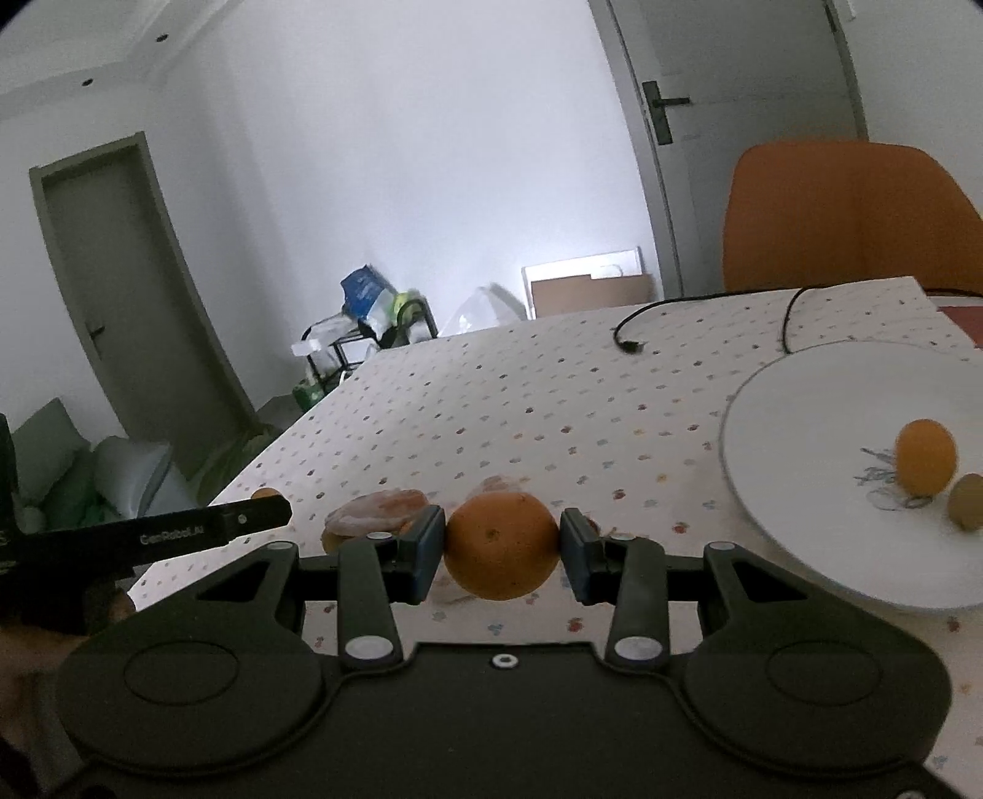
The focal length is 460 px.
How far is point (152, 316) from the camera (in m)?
1.931
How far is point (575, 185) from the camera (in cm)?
149.5
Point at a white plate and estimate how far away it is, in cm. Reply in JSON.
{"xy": [810, 431], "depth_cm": 21.9}
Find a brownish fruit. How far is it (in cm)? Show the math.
Position in the image: (503, 536)
Endpoints: (501, 491), (501, 600)
Size in pixels = 600 − 491 = 109 px
True size ≈ 3.1 cm
Depth = focal length × true size ÷ size in pixels = 460 × 3.1 ÷ 109 = 13.1 cm
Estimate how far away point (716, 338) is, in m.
0.367
